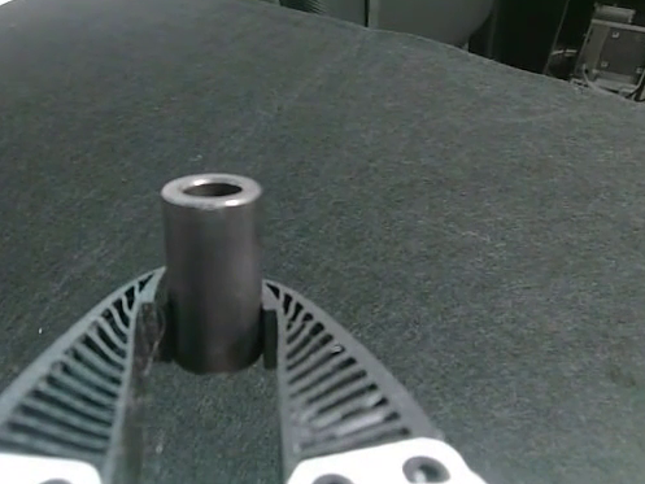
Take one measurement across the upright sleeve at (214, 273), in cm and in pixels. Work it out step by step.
True size ≈ 2.0 cm
Edge pixels: (165, 273), (261, 273)
Apparent size = 261 − 165 = 96 px
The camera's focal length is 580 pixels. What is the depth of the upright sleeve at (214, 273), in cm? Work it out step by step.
Distance from the camera = focal length × true size / apparent size = 580 × 2.0 / 96 = 12.1 cm
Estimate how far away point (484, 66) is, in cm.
40.3
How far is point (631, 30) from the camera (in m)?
1.211
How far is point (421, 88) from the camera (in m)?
0.386
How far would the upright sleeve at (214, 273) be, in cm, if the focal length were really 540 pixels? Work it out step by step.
Distance from the camera = focal length × true size / apparent size = 540 × 2.0 / 96 = 11.2 cm
